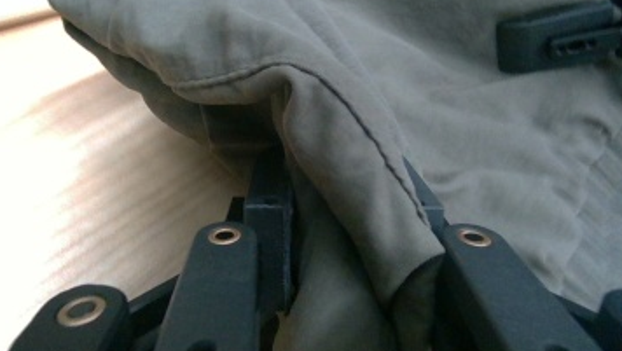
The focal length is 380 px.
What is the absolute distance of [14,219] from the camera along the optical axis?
0.10 meters

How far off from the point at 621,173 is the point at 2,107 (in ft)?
0.82

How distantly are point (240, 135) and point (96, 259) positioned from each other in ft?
0.19

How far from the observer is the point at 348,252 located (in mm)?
78

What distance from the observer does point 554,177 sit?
0.17m

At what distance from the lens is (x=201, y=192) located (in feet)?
0.42

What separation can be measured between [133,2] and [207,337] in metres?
0.07

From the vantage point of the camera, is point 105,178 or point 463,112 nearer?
point 105,178

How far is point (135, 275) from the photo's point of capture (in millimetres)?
108

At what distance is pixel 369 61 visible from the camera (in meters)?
0.16

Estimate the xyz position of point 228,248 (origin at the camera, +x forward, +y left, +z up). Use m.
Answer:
(0.067, 0.015, -0.013)

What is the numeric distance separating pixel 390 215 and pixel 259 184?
2.9 centimetres

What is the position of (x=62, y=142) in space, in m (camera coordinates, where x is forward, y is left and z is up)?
(0.122, 0.083, 0.011)

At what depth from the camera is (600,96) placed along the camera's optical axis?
7.12 inches

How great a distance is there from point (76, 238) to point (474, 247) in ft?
0.34

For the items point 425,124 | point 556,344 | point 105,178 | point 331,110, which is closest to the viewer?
point 556,344

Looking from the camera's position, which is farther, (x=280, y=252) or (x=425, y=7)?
(x=425, y=7)

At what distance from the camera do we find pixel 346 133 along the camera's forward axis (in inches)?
2.81

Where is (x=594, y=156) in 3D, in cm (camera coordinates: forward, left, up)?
(17.5, -12.7, 0.9)

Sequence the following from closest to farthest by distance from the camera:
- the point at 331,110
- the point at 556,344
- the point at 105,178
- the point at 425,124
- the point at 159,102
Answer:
the point at 556,344
the point at 331,110
the point at 159,102
the point at 105,178
the point at 425,124

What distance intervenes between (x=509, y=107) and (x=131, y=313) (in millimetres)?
172

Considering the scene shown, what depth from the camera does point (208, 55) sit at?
7.7 centimetres

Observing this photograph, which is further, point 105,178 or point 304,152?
point 105,178
